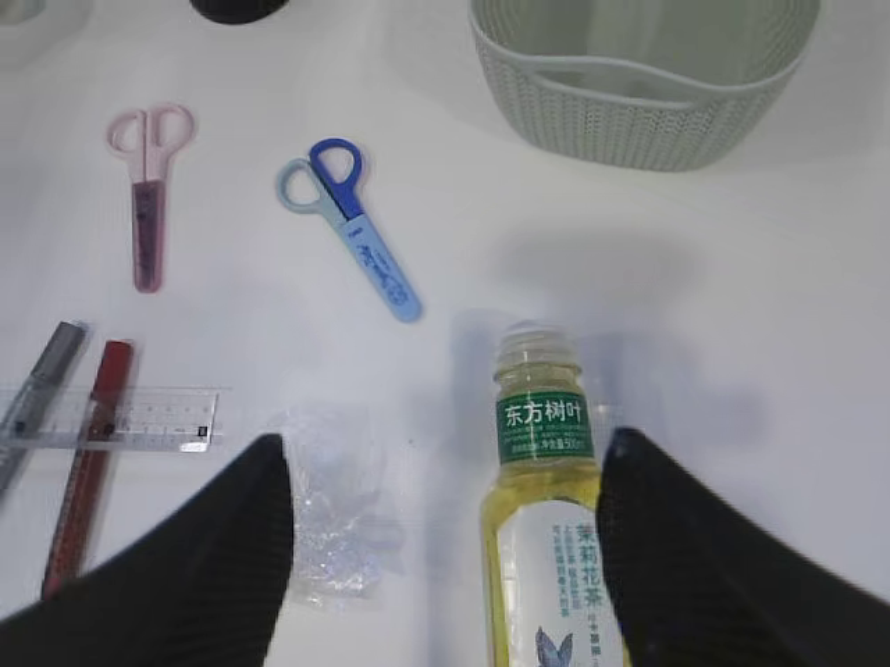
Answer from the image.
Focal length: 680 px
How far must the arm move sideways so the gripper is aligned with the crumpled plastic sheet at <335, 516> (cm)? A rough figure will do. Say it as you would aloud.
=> left five centimetres
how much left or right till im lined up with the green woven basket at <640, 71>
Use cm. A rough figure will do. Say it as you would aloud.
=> right eight centimetres
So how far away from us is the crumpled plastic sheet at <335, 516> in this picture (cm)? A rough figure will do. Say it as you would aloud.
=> thirty-three centimetres
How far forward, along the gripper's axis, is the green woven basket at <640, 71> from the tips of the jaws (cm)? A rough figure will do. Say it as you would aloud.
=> nineteen centimetres
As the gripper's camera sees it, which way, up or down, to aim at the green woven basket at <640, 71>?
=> up
